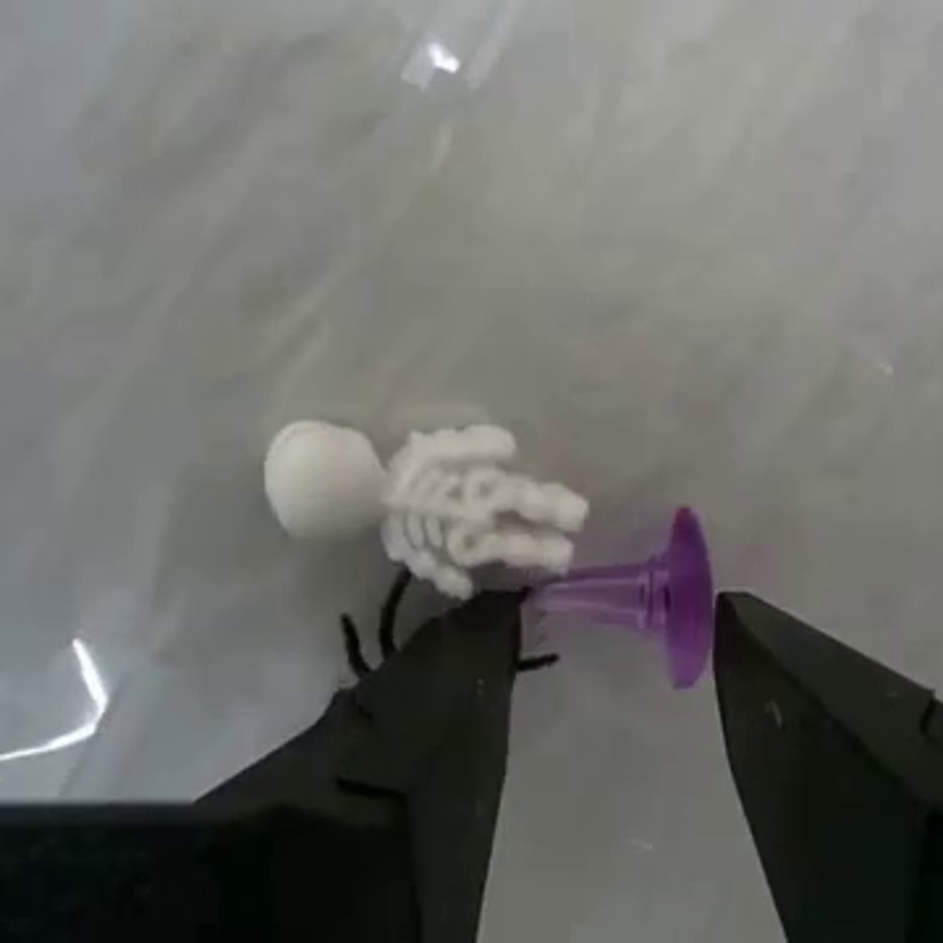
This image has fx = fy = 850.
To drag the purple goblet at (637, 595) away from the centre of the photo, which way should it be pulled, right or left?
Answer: right
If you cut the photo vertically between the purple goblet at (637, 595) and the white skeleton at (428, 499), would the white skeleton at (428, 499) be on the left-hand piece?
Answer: yes
